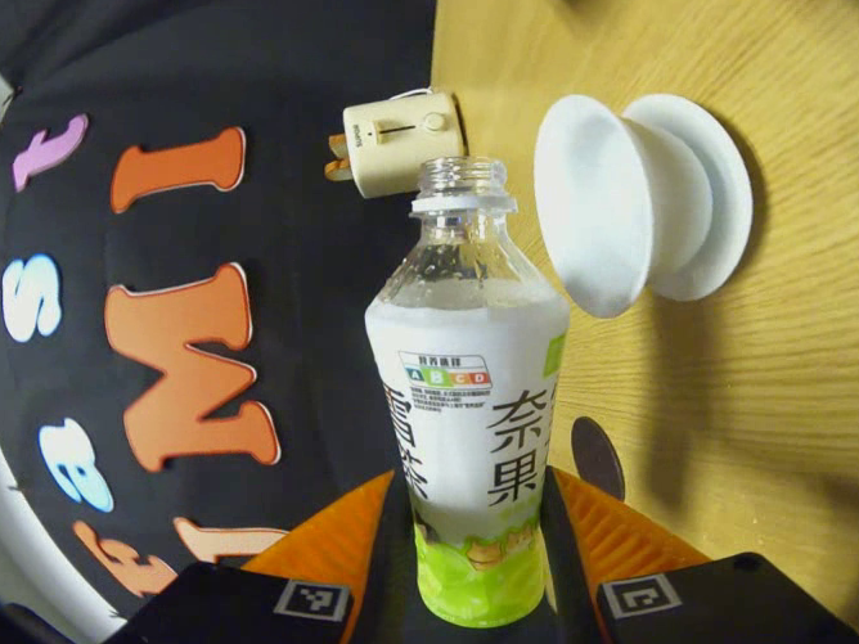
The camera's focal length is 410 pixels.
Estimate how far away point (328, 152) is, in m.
0.664
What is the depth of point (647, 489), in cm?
20.8
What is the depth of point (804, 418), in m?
0.093
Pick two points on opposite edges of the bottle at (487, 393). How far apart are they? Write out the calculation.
Physical size ~ 4.4 cm
Endpoints: (384, 384), (554, 399)
Apparent size = sqrt((554 - 384)**2 + (399 - 384)**2) = 171 px
